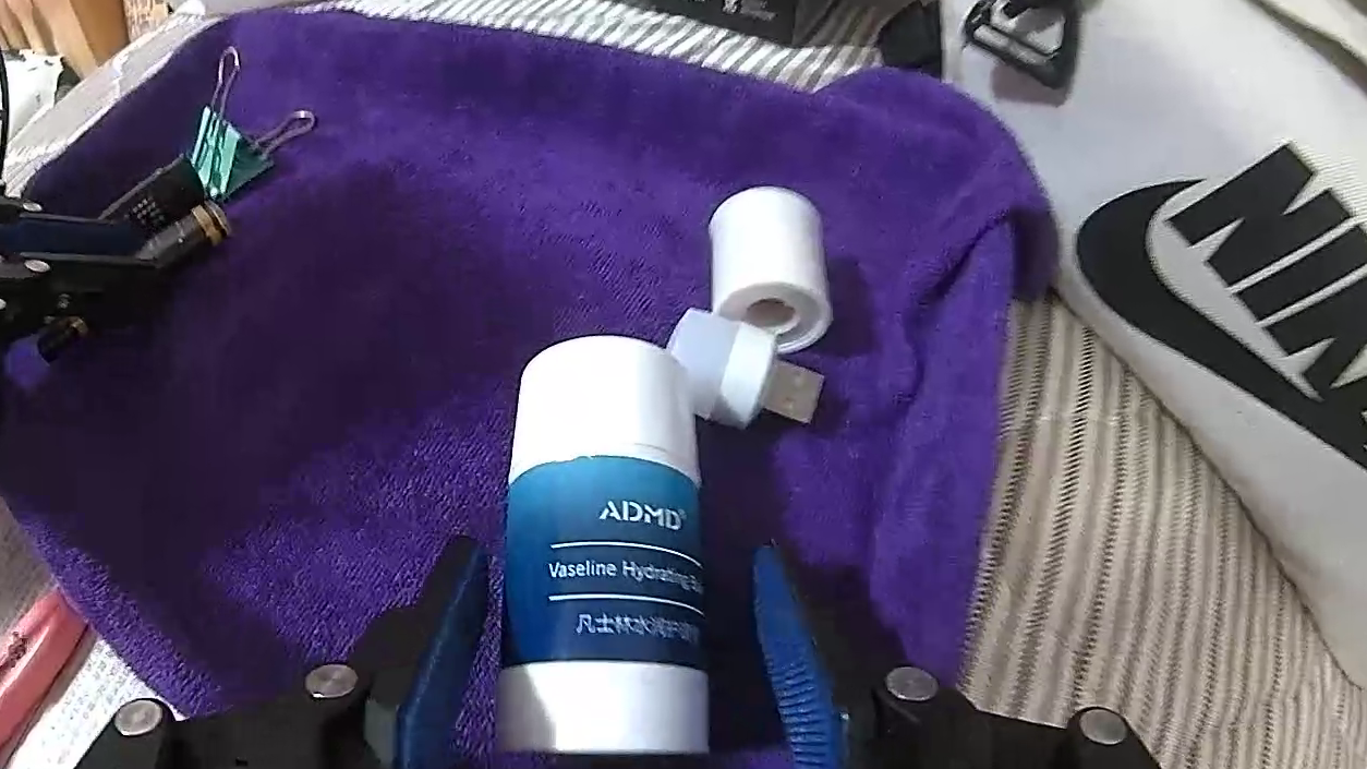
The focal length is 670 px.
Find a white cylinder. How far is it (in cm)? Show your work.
Location: (769, 252)
Opposite edges: (712, 271), (825, 268)
Span in pixels = √((825 − 712)² + (271 − 268)²) = 113 px
Physical span ≈ 2.7 cm
Depth = focal length × physical span / span in pixels = 670 × 2.7 / 113 = 16.0 cm
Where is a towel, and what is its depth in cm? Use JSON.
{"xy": [248, 469], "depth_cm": 15.2}
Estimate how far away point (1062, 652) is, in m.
0.125
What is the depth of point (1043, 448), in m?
0.157
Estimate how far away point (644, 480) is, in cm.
11.2
